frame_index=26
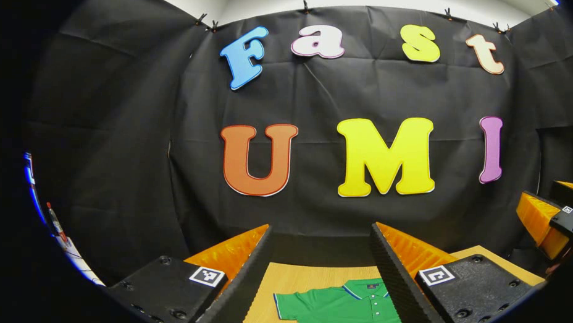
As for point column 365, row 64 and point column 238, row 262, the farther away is point column 365, row 64.
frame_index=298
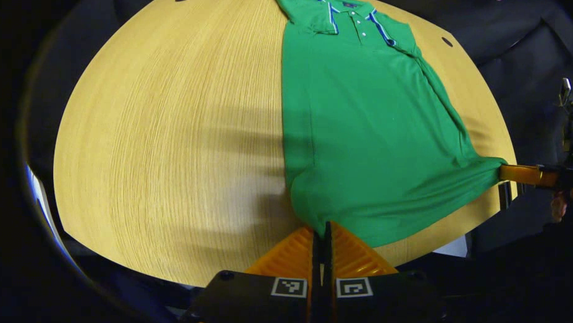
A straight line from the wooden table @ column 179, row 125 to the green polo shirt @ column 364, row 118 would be 8.5in long.
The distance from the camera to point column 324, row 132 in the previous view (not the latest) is 25.1in.
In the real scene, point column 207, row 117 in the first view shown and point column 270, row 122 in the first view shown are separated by 10.9in, point to point.
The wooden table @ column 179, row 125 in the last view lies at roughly 7.6in from the camera.
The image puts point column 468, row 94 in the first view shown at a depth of 18.6in.
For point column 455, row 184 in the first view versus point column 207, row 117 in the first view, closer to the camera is point column 455, row 184 in the first view.
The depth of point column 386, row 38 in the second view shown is 11.2in.
